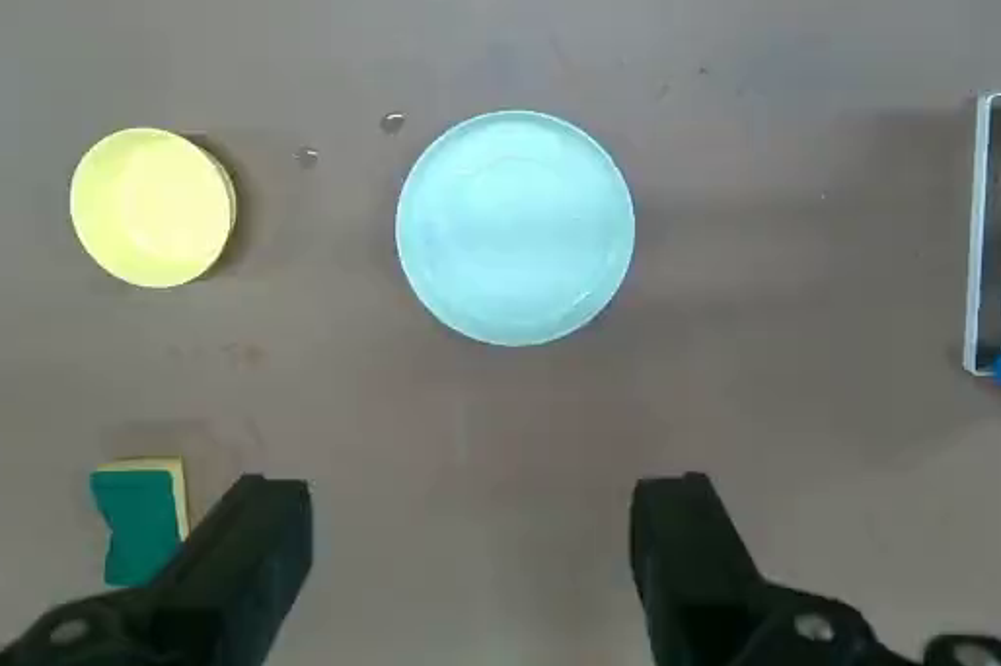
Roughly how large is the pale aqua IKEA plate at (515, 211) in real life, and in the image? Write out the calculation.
Physical span: about 18.4 cm
Opposite edges: (396, 228), (633, 228)
Span in pixels = 633 - 396 = 237 px
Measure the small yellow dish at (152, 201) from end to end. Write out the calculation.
Physical span: about 11.5 cm
Opposite edges: (117, 274), (185, 139)
Span in pixels = sqrt((185 - 117)^2 + (274 - 139)^2) = 151 px
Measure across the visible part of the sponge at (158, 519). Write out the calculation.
Physical span: about 6.5 cm
Opposite edges: (108, 525), (188, 516)
Span in pixels = sqrt((188 - 108)^2 + (525 - 516)^2) = 81 px
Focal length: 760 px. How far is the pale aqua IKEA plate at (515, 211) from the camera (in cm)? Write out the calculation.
Distance from the camera = focal length * physical span / span in pixels = 760 * 18.4 / 237 = 59.0 cm
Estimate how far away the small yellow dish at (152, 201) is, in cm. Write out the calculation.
Distance from the camera = focal length * physical span / span in pixels = 760 * 11.5 / 151 = 57.9 cm
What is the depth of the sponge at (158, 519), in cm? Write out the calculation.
Distance from the camera = focal length * physical span / span in pixels = 760 * 6.5 / 81 = 61.0 cm
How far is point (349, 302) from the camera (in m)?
0.613
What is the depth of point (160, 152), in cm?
58.0
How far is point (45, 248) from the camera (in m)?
0.604
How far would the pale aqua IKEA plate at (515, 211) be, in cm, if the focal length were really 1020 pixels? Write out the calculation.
Distance from the camera = focal length * physical span / span in pixels = 1020 * 18.4 / 237 = 79.2 cm
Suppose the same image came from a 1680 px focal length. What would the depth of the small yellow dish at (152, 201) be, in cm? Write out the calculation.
Distance from the camera = focal length * physical span / span in pixels = 1680 * 11.5 / 151 = 127.9 cm
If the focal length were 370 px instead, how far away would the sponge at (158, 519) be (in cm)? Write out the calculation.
Distance from the camera = focal length * physical span / span in pixels = 370 * 6.5 / 81 = 29.7 cm
